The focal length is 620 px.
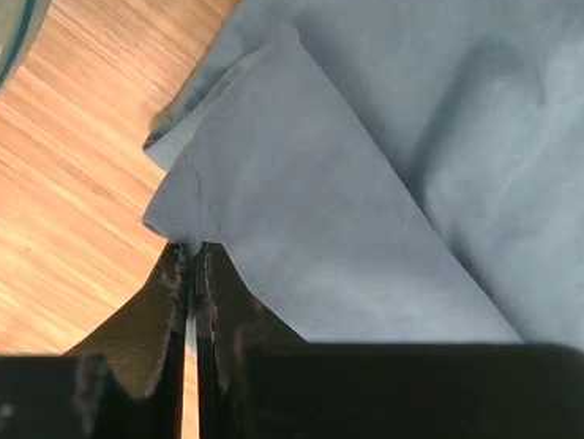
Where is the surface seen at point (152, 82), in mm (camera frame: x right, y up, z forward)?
(-53, 51, 227)

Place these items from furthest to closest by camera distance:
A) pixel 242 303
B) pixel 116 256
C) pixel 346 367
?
1. pixel 116 256
2. pixel 242 303
3. pixel 346 367

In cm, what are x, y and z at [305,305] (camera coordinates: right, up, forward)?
(0.5, -3.4, 25.5)

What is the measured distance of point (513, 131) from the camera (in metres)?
0.236

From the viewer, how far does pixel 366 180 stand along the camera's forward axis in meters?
0.241

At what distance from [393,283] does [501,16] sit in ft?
0.357

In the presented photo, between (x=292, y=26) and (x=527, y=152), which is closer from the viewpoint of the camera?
(x=292, y=26)

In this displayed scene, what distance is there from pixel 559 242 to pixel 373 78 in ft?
0.359

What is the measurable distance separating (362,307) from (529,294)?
7.8cm

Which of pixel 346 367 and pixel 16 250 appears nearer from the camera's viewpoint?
pixel 346 367

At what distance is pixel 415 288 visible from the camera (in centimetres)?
26.4

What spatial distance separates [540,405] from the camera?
3.6cm

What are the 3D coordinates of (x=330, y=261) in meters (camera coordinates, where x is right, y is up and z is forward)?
(0.014, -0.016, 0.249)

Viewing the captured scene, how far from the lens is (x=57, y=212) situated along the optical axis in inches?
9.96

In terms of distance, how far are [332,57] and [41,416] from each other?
0.204m

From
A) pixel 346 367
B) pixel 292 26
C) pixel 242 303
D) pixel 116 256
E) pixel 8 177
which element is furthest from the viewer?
pixel 116 256

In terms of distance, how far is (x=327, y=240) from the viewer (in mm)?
245

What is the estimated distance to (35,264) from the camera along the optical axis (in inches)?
10.49

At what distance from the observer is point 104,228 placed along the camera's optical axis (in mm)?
259

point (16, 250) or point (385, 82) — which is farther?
point (16, 250)

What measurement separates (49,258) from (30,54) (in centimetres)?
9.3

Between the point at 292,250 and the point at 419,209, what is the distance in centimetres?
5.3

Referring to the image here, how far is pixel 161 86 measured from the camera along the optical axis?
0.747 ft
